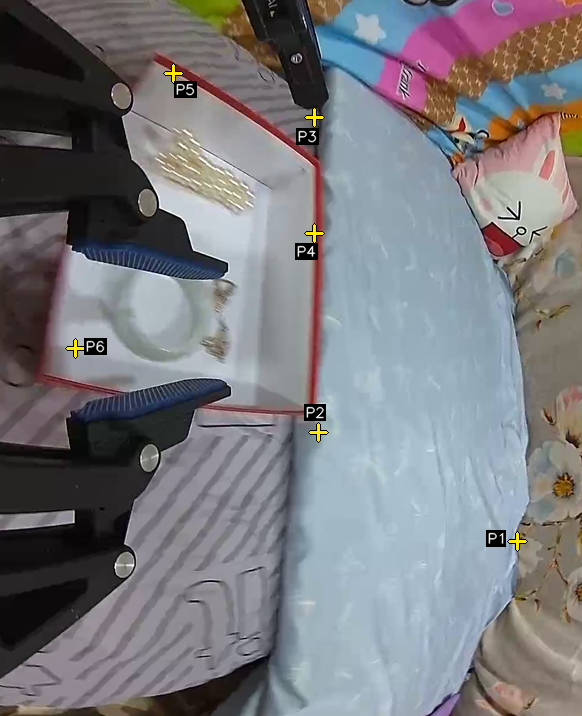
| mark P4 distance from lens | 11.3 inches |
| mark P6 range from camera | 7.8 inches |
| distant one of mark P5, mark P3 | Mark P3 |
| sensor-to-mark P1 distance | 29.8 inches |
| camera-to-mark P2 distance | 12.0 inches |
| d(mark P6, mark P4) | 8.0 inches |
